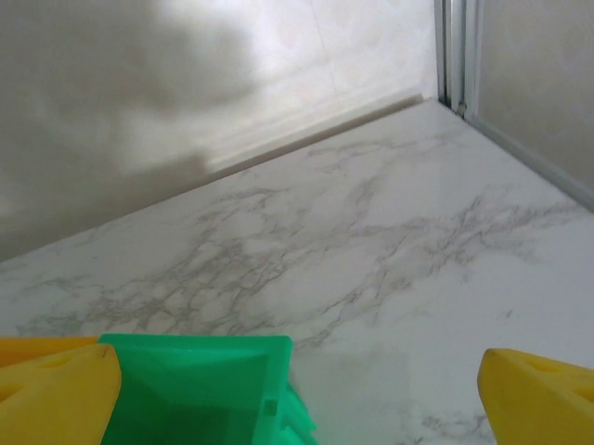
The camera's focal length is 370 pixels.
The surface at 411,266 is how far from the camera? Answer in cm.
About 28.8 centimetres.
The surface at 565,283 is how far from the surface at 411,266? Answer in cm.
10.1 centimetres or so.
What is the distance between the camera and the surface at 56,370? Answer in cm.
About 7.5 centimetres from the camera.
